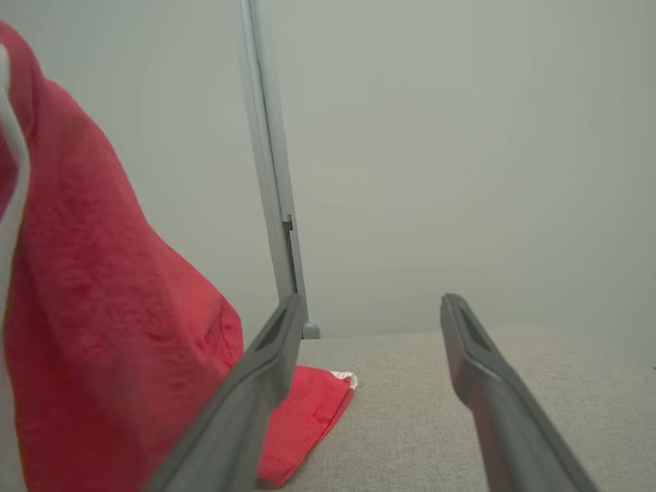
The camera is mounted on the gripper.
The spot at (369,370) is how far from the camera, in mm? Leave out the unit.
374

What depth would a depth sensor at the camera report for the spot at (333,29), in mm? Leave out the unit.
666

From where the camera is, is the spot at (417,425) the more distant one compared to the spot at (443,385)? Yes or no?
no

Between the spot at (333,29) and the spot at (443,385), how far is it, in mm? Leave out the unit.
655

